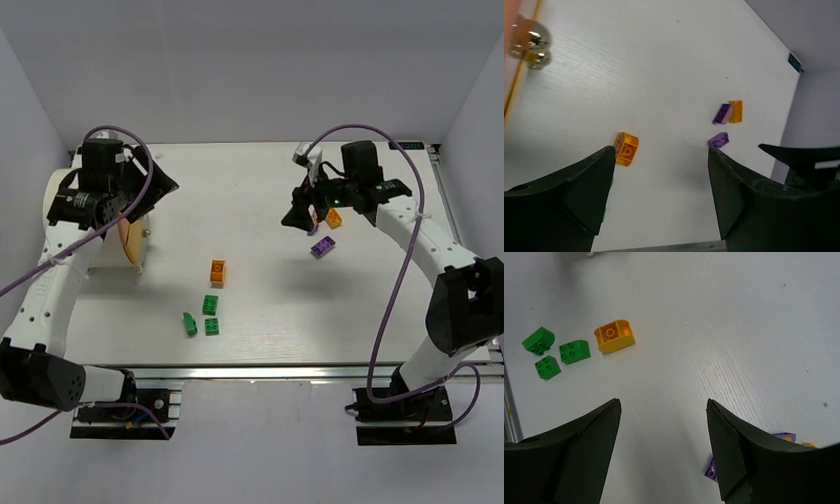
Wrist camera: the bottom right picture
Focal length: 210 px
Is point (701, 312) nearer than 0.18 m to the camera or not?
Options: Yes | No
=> No
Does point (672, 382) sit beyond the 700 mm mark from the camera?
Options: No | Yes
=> No
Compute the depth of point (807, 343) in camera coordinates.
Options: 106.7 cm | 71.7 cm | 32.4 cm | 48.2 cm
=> 32.4 cm
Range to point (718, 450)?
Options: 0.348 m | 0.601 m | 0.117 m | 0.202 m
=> 0.117 m
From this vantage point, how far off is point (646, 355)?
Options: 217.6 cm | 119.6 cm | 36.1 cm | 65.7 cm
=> 36.1 cm
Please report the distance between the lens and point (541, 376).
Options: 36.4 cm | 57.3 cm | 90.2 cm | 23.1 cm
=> 36.4 cm
